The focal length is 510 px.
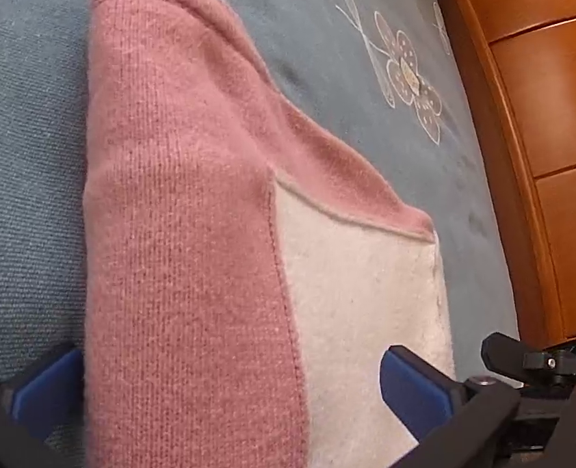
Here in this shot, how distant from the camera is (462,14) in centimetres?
83.5

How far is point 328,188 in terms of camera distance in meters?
0.231

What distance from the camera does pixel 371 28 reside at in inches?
18.80

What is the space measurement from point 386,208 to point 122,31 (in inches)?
6.91

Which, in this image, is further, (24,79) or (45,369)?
(24,79)

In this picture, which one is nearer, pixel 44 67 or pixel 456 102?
pixel 44 67

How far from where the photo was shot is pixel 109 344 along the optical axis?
11.3cm

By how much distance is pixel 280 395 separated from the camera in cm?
13.5

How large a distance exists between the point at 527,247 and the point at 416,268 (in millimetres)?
559

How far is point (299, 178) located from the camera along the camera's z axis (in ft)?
0.673

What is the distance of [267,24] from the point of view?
0.285 meters

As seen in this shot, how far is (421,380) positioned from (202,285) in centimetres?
6.0

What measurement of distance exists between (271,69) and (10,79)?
160 mm

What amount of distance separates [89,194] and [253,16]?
0.190 m

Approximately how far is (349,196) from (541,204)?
0.637 metres

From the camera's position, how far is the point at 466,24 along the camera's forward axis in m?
0.830

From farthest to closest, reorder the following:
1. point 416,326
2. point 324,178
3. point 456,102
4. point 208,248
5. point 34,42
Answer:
point 456,102
point 416,326
point 324,178
point 34,42
point 208,248

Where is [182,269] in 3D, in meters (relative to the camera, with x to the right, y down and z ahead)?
(-0.026, 0.009, 0.124)

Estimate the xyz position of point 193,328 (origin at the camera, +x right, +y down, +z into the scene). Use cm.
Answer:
(-2.3, 2.3, 12.2)

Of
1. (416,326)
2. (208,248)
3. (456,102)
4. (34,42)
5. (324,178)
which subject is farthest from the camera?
(456,102)

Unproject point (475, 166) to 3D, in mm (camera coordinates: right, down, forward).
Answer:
(272, -96, 703)

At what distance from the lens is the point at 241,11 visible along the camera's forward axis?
0.266m
